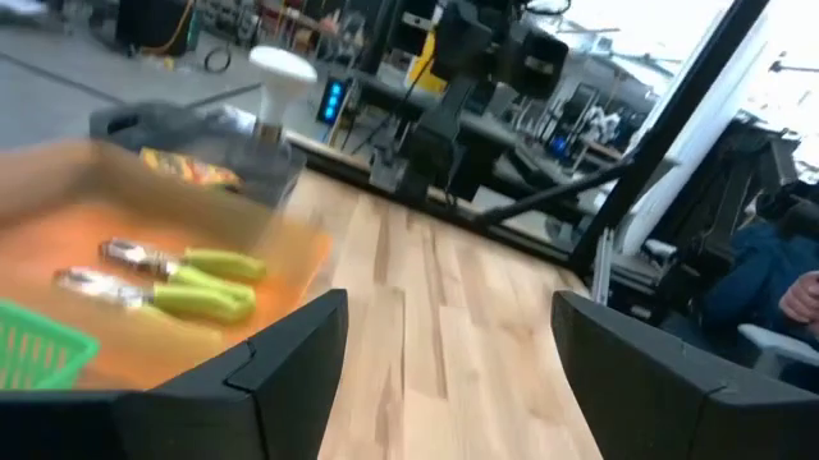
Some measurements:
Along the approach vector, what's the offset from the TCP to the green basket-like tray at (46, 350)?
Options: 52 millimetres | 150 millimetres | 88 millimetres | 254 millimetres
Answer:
88 millimetres
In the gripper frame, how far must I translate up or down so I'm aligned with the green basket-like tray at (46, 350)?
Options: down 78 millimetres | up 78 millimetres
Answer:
down 78 millimetres
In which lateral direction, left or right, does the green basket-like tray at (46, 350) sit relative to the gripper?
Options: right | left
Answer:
left
